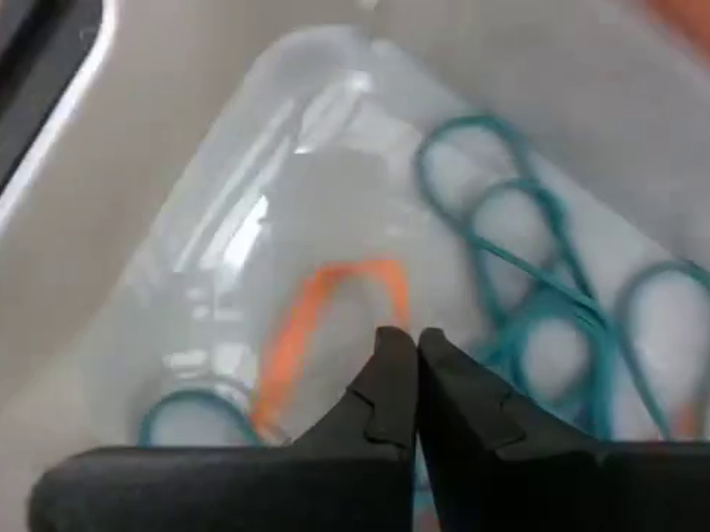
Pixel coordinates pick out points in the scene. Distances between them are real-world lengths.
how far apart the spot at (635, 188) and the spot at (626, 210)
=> 0.6 cm
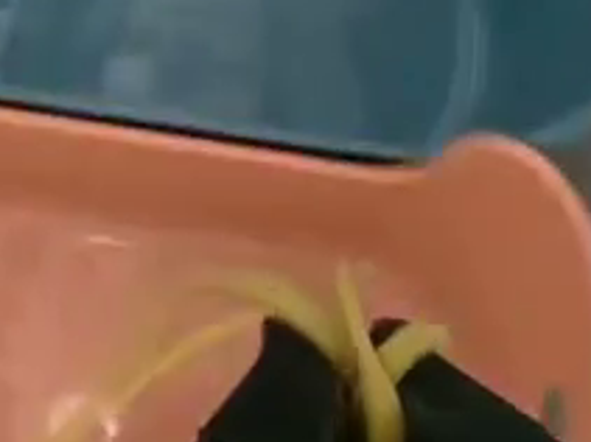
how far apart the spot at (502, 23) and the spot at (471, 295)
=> 8.6 cm
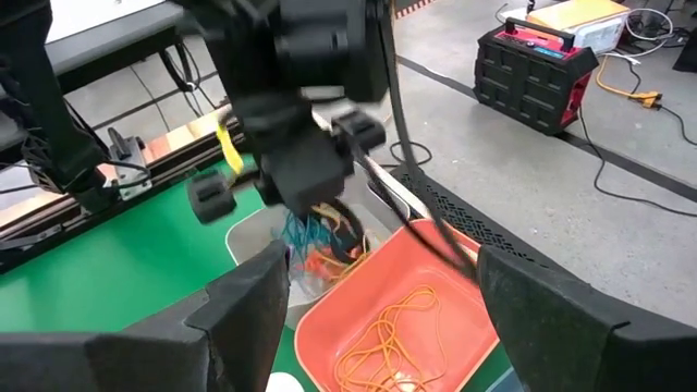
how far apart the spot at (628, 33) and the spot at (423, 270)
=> 267.5 cm
